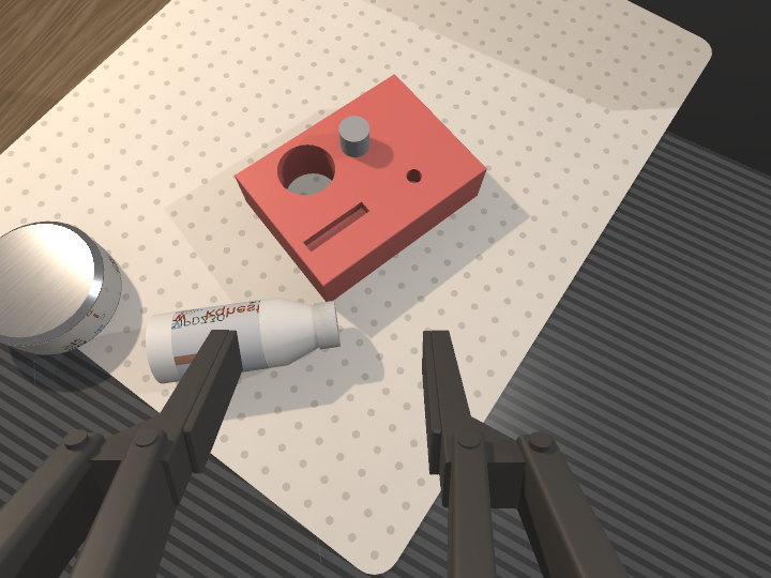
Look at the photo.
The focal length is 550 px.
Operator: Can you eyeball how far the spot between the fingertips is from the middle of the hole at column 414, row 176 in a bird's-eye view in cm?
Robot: 16.5
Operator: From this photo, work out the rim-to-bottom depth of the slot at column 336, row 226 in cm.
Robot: 0.8
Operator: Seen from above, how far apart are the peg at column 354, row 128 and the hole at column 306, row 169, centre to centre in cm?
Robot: 3.9
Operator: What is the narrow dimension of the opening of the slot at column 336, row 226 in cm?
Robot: 0.9
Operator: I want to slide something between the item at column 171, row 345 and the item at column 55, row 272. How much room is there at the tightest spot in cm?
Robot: 3.8
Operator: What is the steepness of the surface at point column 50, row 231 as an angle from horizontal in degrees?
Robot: 0
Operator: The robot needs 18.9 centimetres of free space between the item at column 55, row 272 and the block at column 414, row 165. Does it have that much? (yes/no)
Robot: no
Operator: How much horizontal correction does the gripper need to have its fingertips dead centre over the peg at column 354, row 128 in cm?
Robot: 18.5
